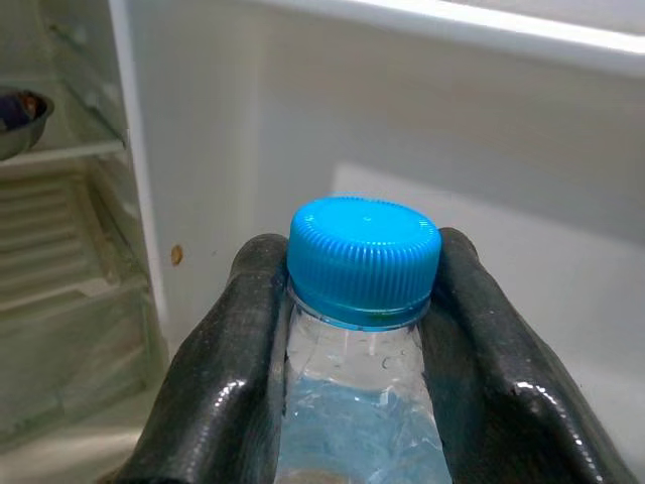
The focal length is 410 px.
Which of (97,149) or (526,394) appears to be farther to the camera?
(97,149)

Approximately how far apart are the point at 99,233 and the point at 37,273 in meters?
0.093

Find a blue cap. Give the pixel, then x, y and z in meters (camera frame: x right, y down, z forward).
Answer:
(365,260), at (0.008, 0.004, 0.068)

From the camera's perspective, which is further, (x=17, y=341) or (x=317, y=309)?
(x=17, y=341)

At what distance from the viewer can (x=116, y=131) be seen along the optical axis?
0.407 m

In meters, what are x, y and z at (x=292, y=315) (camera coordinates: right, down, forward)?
(-0.005, 0.015, 0.080)

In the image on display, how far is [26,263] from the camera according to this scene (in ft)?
1.617

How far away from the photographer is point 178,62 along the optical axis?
0.191m

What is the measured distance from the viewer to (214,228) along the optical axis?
0.899ft

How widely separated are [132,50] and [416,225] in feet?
0.522

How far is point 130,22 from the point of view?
166 mm

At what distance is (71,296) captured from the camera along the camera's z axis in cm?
47.5

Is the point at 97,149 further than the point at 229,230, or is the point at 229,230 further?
the point at 97,149

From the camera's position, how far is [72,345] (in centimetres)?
51.3

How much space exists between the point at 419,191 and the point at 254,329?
198 mm

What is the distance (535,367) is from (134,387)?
0.689 m

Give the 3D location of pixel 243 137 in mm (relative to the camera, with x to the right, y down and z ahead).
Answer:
(-50, -66, 261)

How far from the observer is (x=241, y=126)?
10.00 inches
